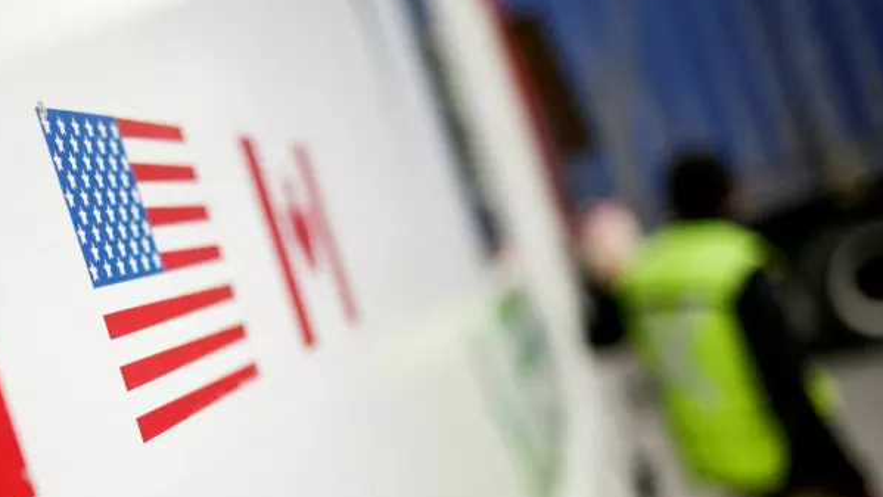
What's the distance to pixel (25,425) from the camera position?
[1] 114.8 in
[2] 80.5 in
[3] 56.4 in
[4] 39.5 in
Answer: 3
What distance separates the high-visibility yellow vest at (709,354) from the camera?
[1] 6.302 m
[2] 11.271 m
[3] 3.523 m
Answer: 3
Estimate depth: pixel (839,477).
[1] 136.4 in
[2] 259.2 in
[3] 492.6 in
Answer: 1
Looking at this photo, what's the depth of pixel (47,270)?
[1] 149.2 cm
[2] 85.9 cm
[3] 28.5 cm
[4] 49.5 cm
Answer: 1
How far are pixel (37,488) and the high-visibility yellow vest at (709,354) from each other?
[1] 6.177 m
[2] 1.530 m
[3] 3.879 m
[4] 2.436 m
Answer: 4
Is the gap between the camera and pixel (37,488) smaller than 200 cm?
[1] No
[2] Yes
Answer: 2
